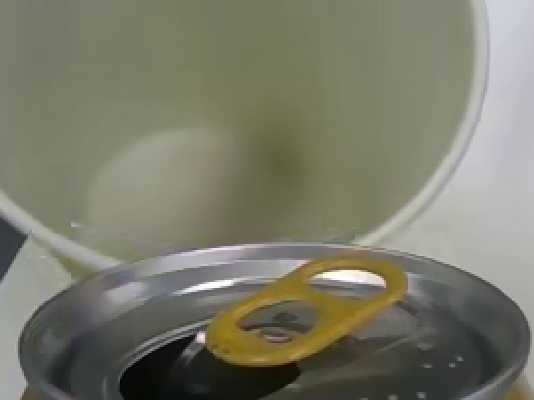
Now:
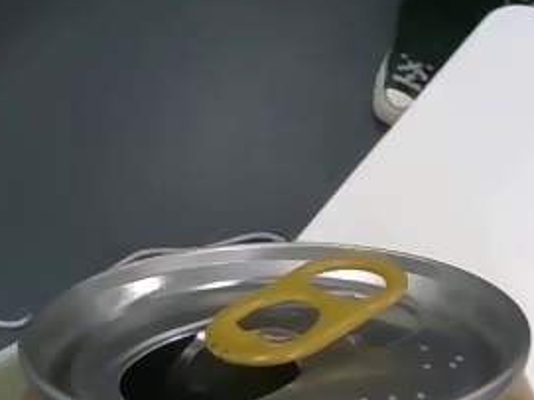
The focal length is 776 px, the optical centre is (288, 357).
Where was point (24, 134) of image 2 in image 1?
out of view
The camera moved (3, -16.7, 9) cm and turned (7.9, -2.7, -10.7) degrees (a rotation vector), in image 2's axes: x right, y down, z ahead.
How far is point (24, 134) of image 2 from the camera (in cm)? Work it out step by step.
Match in image 1: out of view, so can't triangulate
Depth by eye ≈ 133.8 cm
